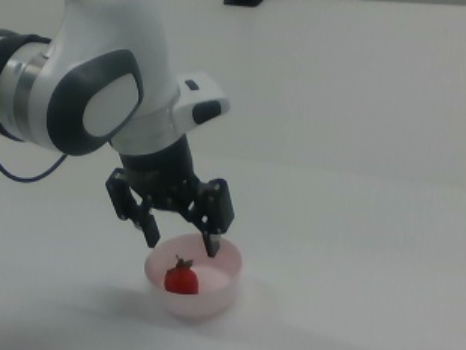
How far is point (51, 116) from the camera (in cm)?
80.9
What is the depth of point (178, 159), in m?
0.953
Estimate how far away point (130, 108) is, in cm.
84.9
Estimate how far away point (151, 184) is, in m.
0.962
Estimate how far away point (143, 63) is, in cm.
86.6
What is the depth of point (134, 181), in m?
0.971
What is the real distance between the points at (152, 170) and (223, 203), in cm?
9.2
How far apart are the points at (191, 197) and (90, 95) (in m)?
0.227
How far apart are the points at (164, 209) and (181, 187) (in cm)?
4.8
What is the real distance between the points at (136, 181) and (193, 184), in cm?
6.5
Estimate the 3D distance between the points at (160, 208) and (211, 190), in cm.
7.6
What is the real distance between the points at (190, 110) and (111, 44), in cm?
12.9
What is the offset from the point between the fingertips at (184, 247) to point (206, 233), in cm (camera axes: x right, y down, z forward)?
2.1, -1.9, -5.5
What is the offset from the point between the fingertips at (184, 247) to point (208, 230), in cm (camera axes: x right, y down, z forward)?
2.2, -2.2, -5.9
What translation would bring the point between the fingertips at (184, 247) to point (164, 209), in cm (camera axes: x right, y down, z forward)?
-2.6, -4.5, -4.7
